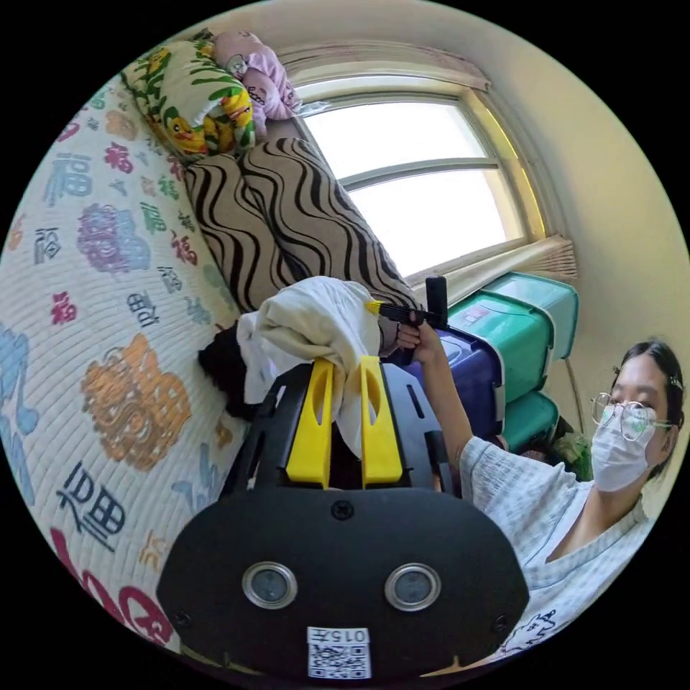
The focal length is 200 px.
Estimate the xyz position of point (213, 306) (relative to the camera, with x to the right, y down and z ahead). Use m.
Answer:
(-0.306, -0.104, 0.389)

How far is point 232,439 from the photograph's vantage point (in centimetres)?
29.8

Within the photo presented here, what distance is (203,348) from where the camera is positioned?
0.310 meters

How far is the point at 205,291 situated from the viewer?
1.225ft

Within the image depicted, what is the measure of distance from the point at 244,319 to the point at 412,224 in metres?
1.036

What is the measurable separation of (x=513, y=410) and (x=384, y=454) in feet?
2.364

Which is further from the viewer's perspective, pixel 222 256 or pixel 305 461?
pixel 222 256

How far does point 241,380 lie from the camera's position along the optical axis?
0.299 meters

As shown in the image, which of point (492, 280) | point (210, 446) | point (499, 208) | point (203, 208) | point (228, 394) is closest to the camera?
point (210, 446)

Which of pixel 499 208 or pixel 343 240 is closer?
pixel 343 240

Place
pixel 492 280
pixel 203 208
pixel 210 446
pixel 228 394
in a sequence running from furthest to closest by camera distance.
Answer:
pixel 492 280
pixel 203 208
pixel 228 394
pixel 210 446

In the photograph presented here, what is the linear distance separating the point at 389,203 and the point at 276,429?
1144 millimetres

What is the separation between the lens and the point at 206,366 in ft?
0.948

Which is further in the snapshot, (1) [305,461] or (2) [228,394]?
(2) [228,394]

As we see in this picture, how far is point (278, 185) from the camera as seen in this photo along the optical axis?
1.477 feet

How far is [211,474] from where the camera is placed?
211mm

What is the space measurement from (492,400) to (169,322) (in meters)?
0.716

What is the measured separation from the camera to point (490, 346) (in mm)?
418

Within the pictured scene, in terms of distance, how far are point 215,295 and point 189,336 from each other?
6.79 inches

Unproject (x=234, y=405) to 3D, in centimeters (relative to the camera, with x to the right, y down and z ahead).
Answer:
(-20.5, 9.7, 32.3)

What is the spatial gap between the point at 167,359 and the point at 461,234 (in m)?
1.410

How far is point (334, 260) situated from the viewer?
535mm

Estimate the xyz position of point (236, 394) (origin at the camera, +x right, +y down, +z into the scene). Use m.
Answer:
(-0.192, 0.073, 0.309)
